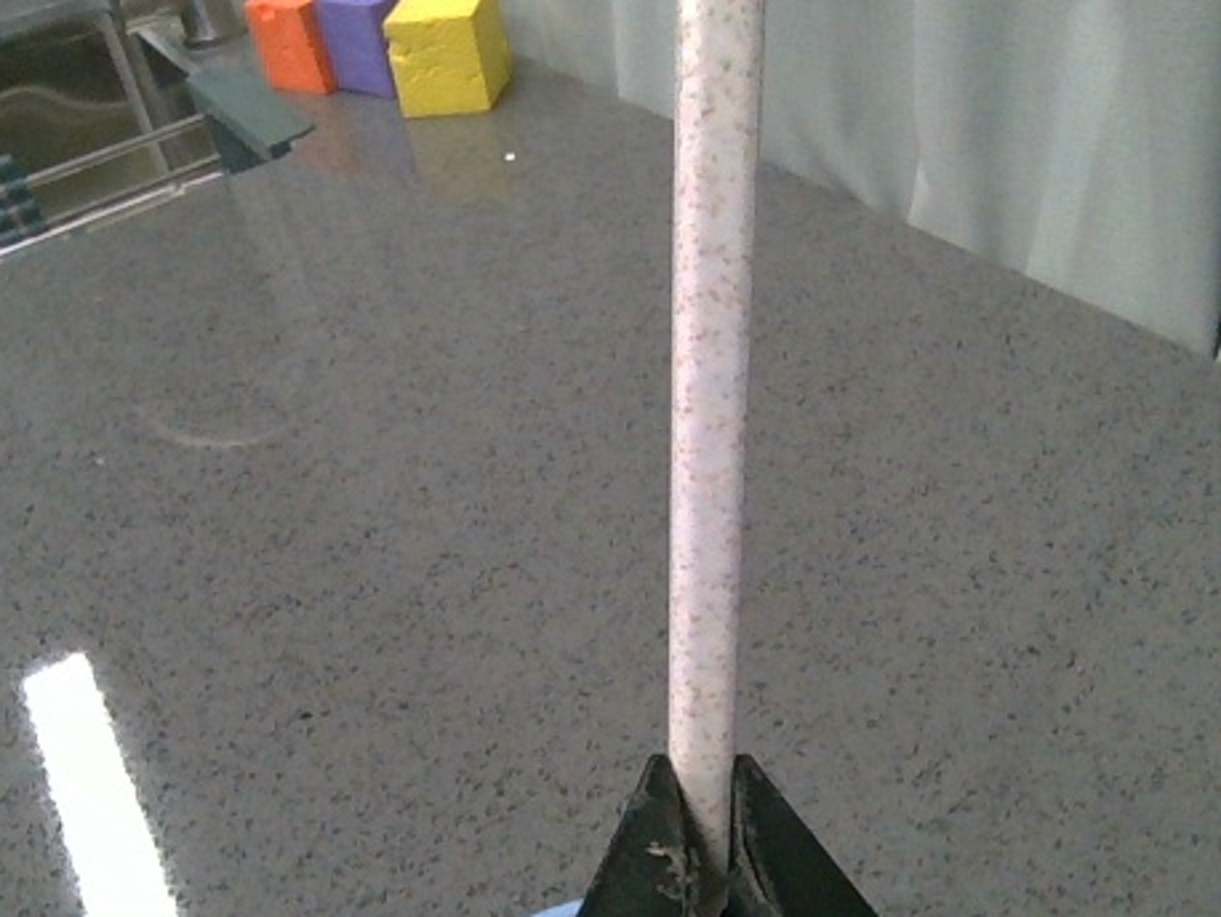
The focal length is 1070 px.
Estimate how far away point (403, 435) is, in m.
0.442
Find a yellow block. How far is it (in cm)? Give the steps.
Pixel: (451, 57)
Endpoints: (389, 60), (504, 40)
Size in pixels = √((504 - 389)² + (60 - 40)²) = 117 px
Physical size ≈ 7.7 cm
Depth = focal length × physical size / size in pixels = 1070 × 7.7 / 117 = 70.4 cm
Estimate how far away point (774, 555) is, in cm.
35.5
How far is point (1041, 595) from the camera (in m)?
0.324
